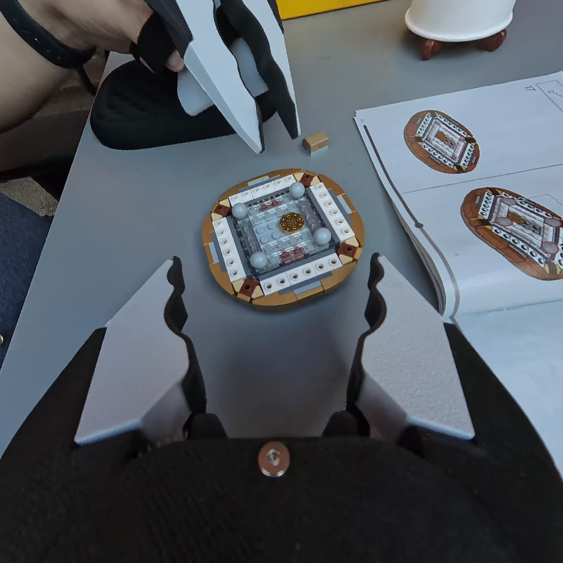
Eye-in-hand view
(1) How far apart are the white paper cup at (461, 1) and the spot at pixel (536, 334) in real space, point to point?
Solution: About 27.0 cm
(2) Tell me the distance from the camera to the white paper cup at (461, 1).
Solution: About 21.4 cm
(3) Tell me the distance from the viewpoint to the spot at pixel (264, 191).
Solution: About 18.3 cm
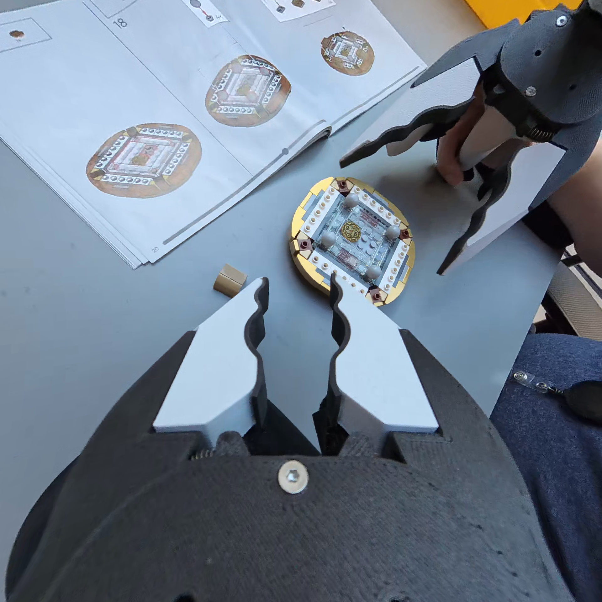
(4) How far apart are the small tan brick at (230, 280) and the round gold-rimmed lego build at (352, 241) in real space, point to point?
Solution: About 9.2 cm
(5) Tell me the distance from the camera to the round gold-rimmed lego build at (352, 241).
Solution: About 18.5 cm
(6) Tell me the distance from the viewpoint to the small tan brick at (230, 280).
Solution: About 15.9 cm
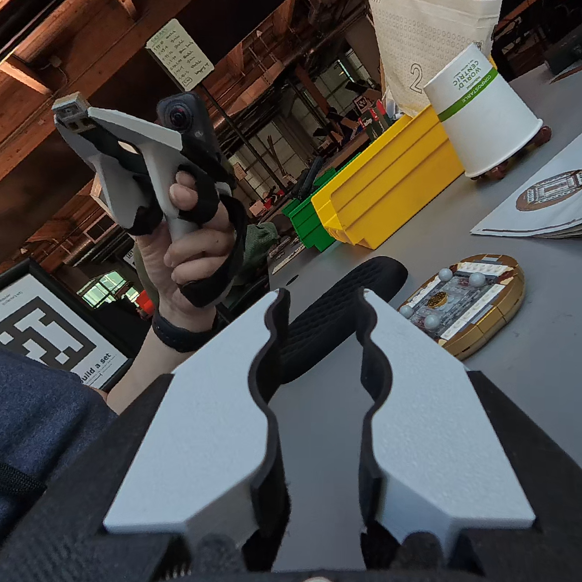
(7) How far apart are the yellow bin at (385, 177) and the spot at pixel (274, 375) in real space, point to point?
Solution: About 49.0 cm
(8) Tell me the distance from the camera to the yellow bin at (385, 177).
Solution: About 54.6 cm
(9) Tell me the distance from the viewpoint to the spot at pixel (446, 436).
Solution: About 7.3 cm
